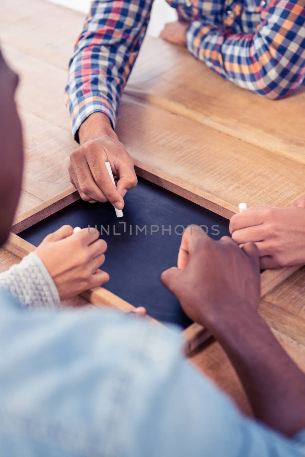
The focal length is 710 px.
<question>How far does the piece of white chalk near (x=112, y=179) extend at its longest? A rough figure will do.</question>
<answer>8 cm</answer>
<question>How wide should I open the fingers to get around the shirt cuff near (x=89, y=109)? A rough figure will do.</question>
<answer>7 cm</answer>
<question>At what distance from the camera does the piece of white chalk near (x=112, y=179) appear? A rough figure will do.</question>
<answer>100 cm</answer>
